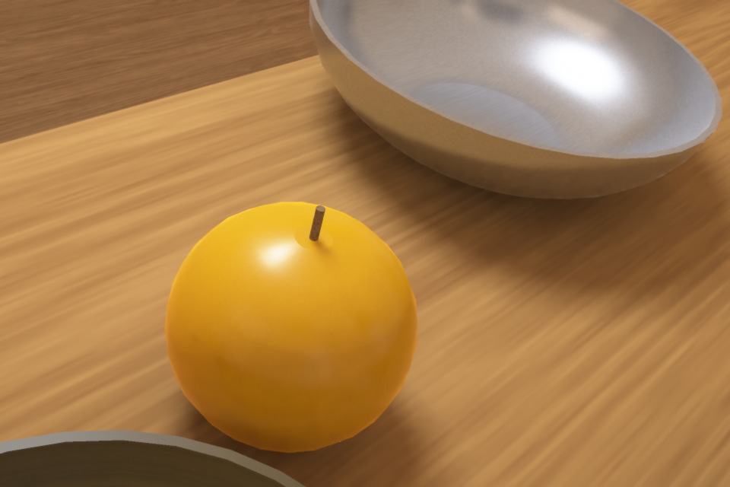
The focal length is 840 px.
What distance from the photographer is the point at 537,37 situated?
46.9 centimetres

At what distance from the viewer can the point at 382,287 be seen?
0.224m

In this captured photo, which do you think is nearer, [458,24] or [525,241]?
[525,241]

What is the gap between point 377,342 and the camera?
0.219m

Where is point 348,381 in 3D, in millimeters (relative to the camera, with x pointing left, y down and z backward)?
(4, 35, -216)

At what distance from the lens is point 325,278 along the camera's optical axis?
21.6 cm

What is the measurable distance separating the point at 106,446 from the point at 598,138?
30.4 cm

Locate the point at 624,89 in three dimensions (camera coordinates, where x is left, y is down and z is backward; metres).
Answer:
(-0.136, -0.081, -0.441)

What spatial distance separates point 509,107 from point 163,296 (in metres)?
0.227

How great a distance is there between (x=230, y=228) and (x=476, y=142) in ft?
0.405

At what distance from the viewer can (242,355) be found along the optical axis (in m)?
0.211

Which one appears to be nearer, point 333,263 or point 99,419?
point 333,263

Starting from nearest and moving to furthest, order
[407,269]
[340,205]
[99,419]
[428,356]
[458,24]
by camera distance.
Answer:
[99,419], [428,356], [407,269], [340,205], [458,24]

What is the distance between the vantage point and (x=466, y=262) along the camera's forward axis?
13.37 inches

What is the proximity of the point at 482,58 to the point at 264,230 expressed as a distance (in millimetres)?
275

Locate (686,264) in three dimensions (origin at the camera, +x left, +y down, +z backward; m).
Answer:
(-0.142, 0.009, -0.373)

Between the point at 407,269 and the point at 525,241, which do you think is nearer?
the point at 407,269

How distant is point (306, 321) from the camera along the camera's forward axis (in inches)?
8.30

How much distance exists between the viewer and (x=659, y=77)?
16.95 inches

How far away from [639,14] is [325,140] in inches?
7.40

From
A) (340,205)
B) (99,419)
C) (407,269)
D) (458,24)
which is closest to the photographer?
(99,419)

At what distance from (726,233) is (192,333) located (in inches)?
11.21

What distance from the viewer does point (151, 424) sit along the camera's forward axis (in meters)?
0.249
